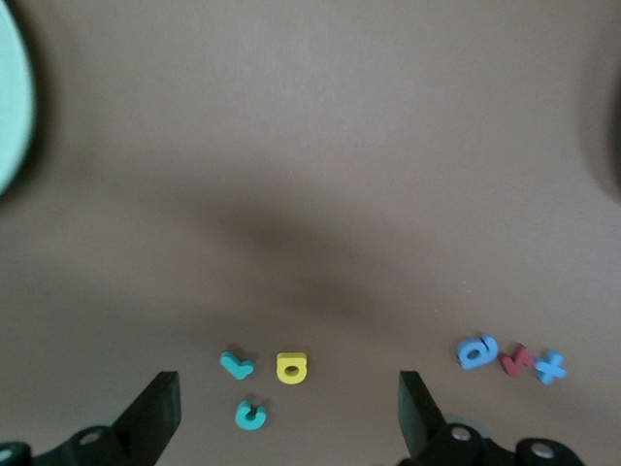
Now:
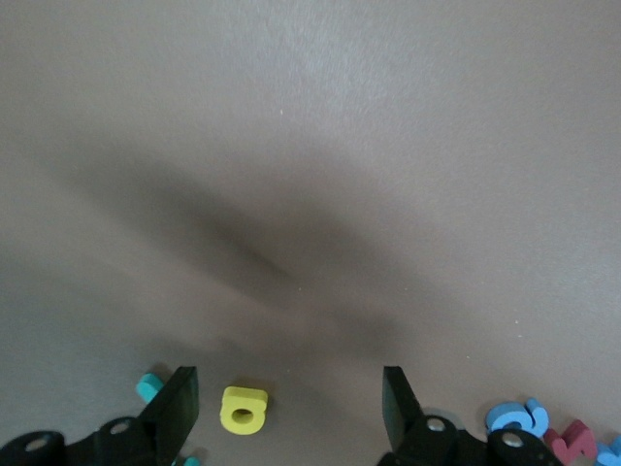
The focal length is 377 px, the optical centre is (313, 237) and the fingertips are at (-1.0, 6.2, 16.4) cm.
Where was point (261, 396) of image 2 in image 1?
[302, 356]
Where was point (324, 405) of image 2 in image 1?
[344, 356]
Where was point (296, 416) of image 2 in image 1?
[327, 367]
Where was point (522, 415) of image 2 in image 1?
[479, 344]
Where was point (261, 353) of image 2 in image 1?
[298, 327]
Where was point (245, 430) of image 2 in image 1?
[294, 380]
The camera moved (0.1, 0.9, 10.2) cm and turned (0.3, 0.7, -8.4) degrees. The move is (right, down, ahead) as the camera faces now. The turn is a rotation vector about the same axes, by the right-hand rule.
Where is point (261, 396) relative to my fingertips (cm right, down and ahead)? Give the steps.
Same point in image 1: (302, 356)
Lens distortion: small
Corrected for the turn = (302, 356) rotated by (-0.3, -0.7, 8.4) degrees = (280, 355)
Shift in y = 355 - 396 = -41 px
Pixels from centre = 355 - 237 = 118 px
Depth = (focal length × move down - pixels from centre × move ahead) / shift = (377 × 0.9 - 118 × 10.2) / (-41) = (339.3 - 1203.6) / (-41) = -864.3 / (-41) = 21.1 cm
Right of the camera = (x - centre x) × depth / focal length = (261 - 313) × 21.1 / 377 = -2.9 cm
Down from the camera = (y - centre y) × depth / focal length = (396 - 237) × 21.1 / 377 = 8.9 cm
Offset = (right, down, depth) - fingertips = (-2.9, 8.9, 21.1) - (-1.0, 6.2, 16.4) = (-1.9, 2.7, 4.7) cm
If I closed now, would that point be between the fingertips? no
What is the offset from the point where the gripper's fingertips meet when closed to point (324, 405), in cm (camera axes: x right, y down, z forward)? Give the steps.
Same point in image 1: (344, 356)
Lens distortion: small
Corrected for the turn = (344, 356) rotated by (-0.3, -0.7, 8.4) degrees = (322, 361)
Shift in y = 361 - 405 = -44 px
Pixels from centre = 361 - 237 = 124 px
Depth = (focal length × move down - pixels from centre × move ahead) / shift = (377 × 0.9 - 124 × 10.2) / (-44) = (339.3 - 1264.8) / (-44) = -925.5 / (-44) = 21.0 cm
Right of the camera = (x - centre x) × depth / focal length = (324 - 313) × 21.0 / 377 = 0.6 cm
Down from the camera = (y - centre y) × depth / focal length = (405 - 237) × 21.0 / 377 = 9.4 cm
Offset = (right, down, depth) - fingertips = (0.6, 9.4, 21.0) - (-1.0, 6.2, 16.4) = (1.6, 3.2, 4.6) cm
If I closed now, would that point be between the fingertips? no
